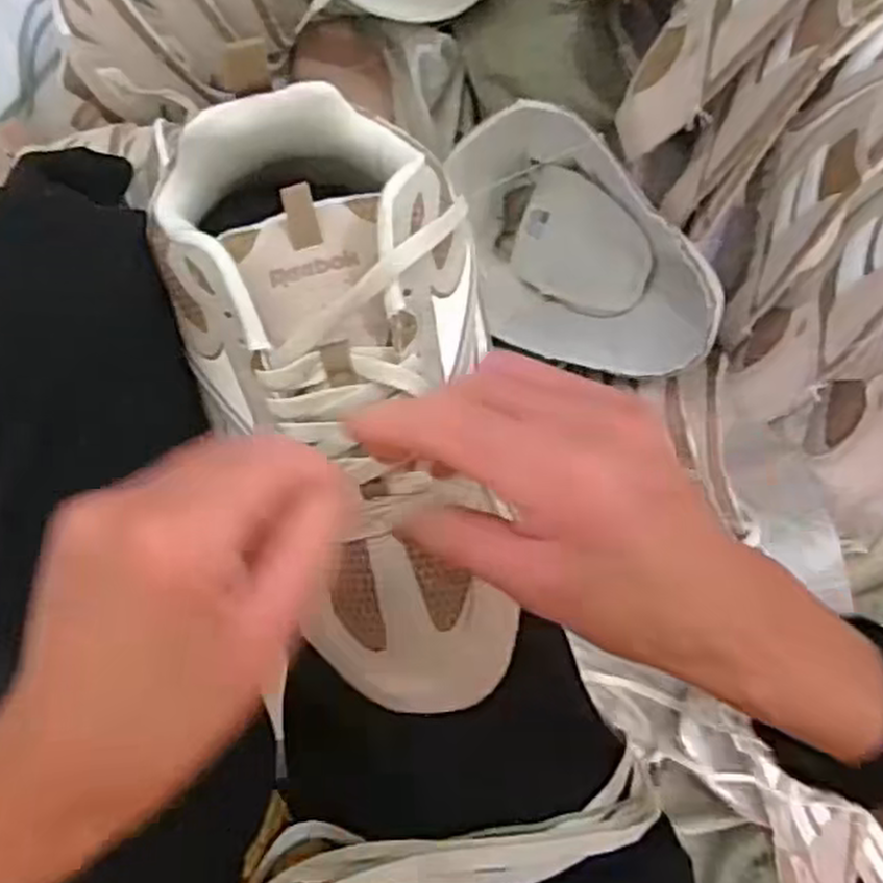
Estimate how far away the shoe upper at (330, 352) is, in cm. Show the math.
Edges: (267, 92), (459, 710)
Physical span ≈ 25.7 cm
Span in the image = √((459 − 267)² + (710 − 92)²) = 647 px
Focal length ≈ 800 px
Depth = focal length × physical span / span in the image = 800 × 25.7 / 647 = 31.8 cm
